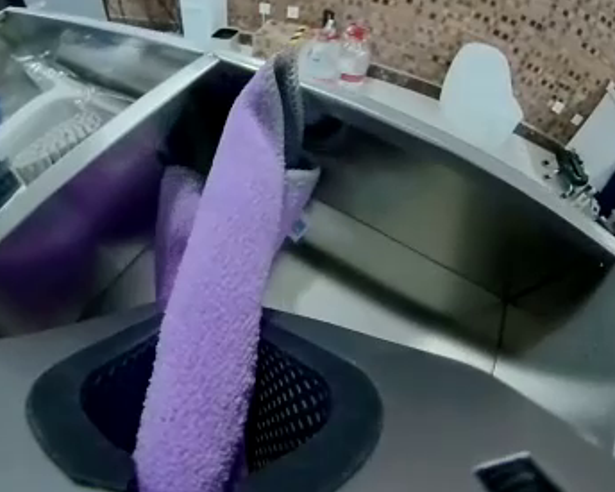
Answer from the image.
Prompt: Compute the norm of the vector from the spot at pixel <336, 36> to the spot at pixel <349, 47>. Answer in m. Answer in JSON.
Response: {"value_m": 0.12}

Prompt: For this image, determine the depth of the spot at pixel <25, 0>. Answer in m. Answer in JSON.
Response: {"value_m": 0.37}

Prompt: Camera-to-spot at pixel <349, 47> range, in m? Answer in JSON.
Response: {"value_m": 1.75}

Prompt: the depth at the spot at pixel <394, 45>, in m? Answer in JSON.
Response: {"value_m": 2.22}

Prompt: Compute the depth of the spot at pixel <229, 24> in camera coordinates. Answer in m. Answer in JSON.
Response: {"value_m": 2.21}

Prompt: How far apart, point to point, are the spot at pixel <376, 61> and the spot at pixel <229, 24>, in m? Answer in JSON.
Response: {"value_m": 1.62}

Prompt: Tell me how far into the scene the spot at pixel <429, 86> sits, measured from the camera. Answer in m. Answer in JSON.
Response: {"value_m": 2.49}

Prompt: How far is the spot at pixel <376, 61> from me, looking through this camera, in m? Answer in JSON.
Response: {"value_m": 2.40}

